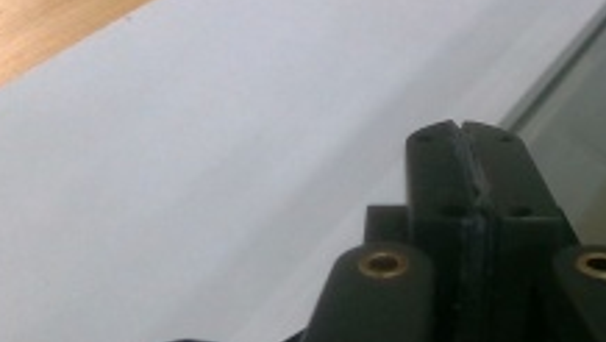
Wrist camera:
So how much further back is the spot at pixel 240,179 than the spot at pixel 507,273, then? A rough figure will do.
~14 cm.
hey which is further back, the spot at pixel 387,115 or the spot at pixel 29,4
The spot at pixel 29,4.
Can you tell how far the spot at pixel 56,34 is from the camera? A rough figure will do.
~28 cm.
